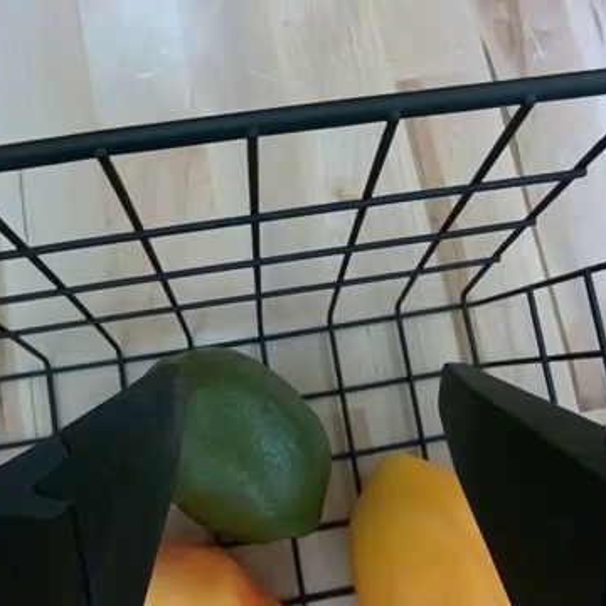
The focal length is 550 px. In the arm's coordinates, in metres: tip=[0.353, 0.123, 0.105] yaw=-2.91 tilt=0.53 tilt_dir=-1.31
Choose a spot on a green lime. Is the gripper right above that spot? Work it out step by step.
Green lime: at (244, 446)
Going straight down, the gripper lands at: (305, 391)
Gap right in the image ≈ -0.020 m
Gap up in the image ≈ -0.017 m
Image right, in the arm's axes = (cos(yaw), sin(yaw)) = (cos(-2.91), sin(-2.91)) = (-0.973, -0.230)
Image up, in the arm's axes = (-sin(yaw), cos(yaw)) = (0.230, -0.973)
Move = gap right × image right + gap up × image up = -0.020 × (-0.973, -0.230) + (-0.017) × (0.230, -0.973) = (0.016, 0.021) m
Target = tip + move = (0.353, 0.123) + (0.016, 0.021) = (0.369, 0.144) m
Distance to move = √(0.016² + 0.021²) = 0.026 m
Lined up (within 0.02 m)? 0.026 ≥ 0.02, so no
